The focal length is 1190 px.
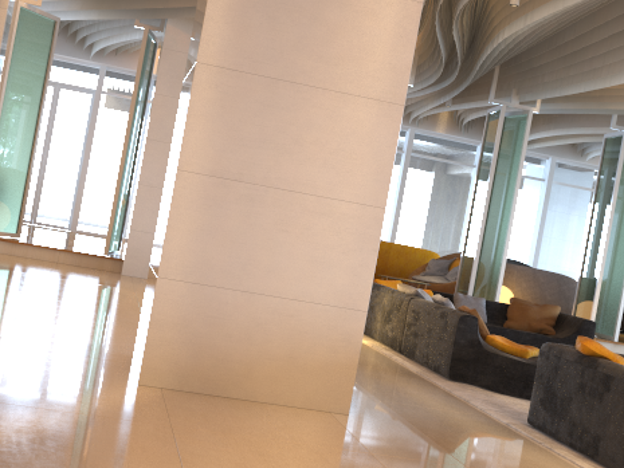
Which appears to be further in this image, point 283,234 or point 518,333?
point 518,333

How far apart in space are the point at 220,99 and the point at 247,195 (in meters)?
0.57

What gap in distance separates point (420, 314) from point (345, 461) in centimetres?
545

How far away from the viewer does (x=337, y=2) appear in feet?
22.9

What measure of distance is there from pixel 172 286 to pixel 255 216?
62 centimetres

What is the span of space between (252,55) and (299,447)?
238 centimetres

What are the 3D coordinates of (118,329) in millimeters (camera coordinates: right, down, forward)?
(-1530, 758, 9591)

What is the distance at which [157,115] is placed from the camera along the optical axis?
16337 mm

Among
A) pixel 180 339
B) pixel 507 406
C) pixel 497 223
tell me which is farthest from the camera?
pixel 497 223

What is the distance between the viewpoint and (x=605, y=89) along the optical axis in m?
16.6

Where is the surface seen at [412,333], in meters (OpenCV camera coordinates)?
(0.94, 0.93, 11.10)

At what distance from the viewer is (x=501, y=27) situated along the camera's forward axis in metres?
13.0

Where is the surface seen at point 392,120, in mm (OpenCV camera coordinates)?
(480, -679, 7068)

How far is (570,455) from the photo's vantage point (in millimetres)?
6896

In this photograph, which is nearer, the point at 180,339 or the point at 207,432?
the point at 207,432

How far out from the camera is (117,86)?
2380 cm

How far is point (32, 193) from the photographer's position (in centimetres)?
2361

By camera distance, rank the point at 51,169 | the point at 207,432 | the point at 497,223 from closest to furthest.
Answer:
the point at 207,432 → the point at 497,223 → the point at 51,169

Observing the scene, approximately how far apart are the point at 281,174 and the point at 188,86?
32.5 inches

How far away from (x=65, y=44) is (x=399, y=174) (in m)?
7.14

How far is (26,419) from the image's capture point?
5353 mm

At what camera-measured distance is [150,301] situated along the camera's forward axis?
7079mm
